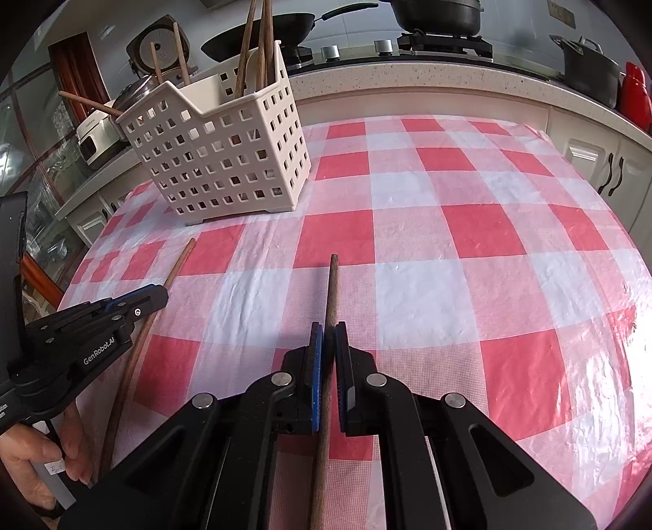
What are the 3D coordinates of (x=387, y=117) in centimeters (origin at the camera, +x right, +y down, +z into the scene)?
(9.6, -24.5, 34.6)

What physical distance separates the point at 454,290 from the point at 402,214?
0.255ft

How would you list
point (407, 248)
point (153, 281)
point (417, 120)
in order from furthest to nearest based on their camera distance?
1. point (417, 120)
2. point (153, 281)
3. point (407, 248)

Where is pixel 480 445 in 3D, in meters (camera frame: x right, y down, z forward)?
(0.043, 0.050, 0.049)

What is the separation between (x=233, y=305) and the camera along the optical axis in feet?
0.545

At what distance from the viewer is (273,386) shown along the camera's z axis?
7.5cm

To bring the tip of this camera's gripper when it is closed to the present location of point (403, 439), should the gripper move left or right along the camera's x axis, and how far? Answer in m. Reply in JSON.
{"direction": "right", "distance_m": 0.018}

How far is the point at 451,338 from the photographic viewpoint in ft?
0.396

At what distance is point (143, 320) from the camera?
175 mm

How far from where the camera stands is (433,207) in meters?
0.188

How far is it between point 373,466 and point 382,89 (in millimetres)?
437

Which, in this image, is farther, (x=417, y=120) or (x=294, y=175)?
(x=417, y=120)

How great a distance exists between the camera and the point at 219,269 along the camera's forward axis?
0.635ft

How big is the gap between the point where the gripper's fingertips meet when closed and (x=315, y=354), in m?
0.038

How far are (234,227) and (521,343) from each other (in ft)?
0.804

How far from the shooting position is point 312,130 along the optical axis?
35.8cm

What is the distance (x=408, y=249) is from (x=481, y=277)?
53 mm

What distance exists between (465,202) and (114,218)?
0.601 meters

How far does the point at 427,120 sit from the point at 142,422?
1.602 ft

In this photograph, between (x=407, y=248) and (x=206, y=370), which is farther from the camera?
(x=407, y=248)

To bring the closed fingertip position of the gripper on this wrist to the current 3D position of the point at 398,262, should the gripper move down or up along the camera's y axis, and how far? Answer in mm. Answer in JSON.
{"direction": "up", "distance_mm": 41}

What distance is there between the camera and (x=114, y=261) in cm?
26.0

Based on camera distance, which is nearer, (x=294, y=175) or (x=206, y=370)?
(x=206, y=370)

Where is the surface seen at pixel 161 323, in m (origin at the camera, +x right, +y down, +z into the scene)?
(-0.134, 0.044, 0.169)

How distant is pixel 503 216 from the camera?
0.546ft

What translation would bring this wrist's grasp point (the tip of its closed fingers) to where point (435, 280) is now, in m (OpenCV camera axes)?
(0.066, -0.030, 0.016)

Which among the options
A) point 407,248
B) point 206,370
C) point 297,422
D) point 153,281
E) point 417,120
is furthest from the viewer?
point 417,120
